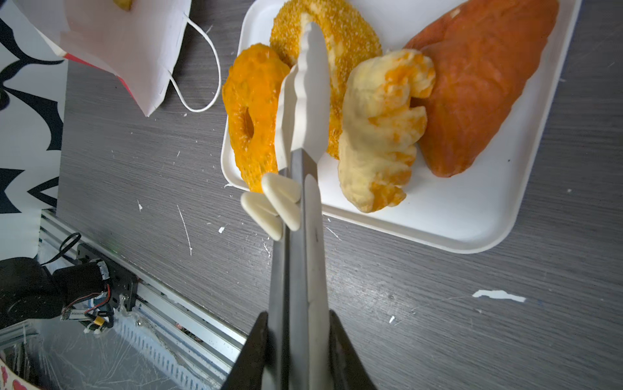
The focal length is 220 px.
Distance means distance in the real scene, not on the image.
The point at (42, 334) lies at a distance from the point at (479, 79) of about 37 in.
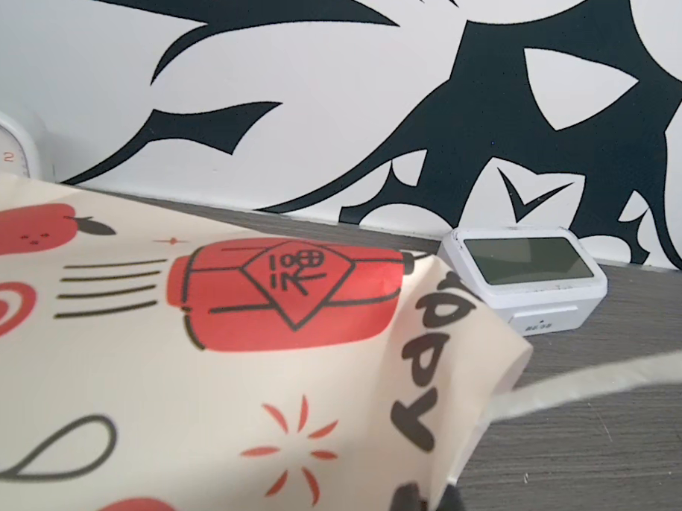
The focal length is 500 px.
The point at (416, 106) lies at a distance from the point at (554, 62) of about 5 in.
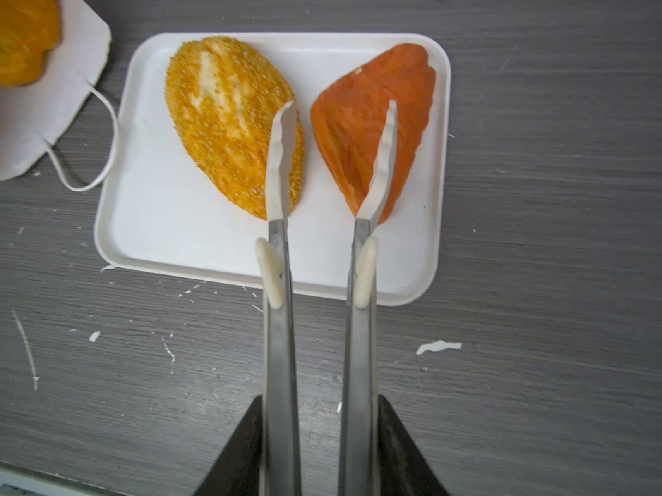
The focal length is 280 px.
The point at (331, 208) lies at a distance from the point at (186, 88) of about 6 in.
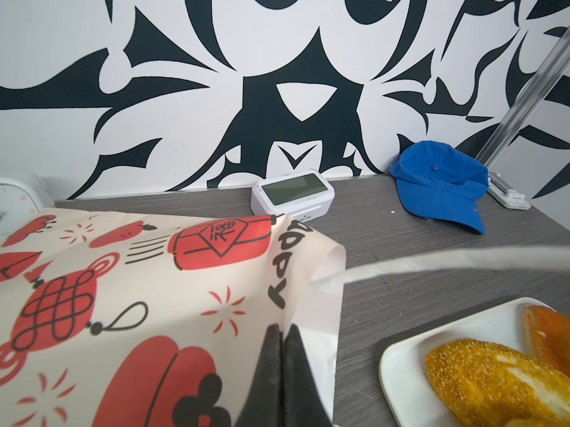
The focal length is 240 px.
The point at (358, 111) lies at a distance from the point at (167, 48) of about 14 in.
